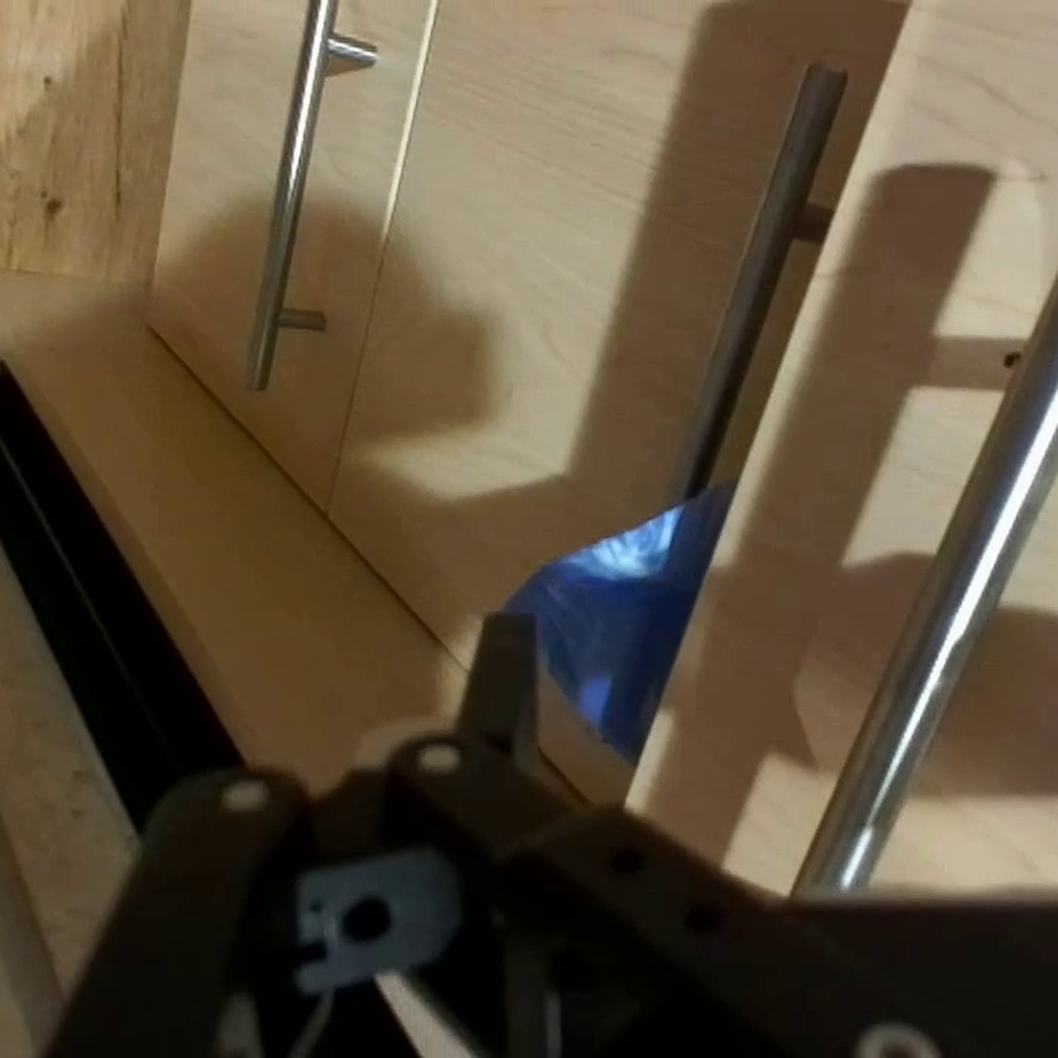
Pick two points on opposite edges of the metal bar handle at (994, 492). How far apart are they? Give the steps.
True size ~ 1.1 cm
Edge pixels: (967, 480), (1038, 512)
Apparent size = sqrt((1038 - 967)**2 + (512 - 480)**2) = 78 px
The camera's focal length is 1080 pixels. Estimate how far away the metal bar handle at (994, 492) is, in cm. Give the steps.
Distance from the camera = focal length * true size / apparent size = 1080 * 1.1 / 78 = 15.2 cm
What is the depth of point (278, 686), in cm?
38.9
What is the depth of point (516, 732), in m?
0.127
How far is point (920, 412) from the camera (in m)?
0.200
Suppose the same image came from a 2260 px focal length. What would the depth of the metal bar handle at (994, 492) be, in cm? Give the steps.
Distance from the camera = focal length * true size / apparent size = 2260 * 1.1 / 78 = 31.9 cm
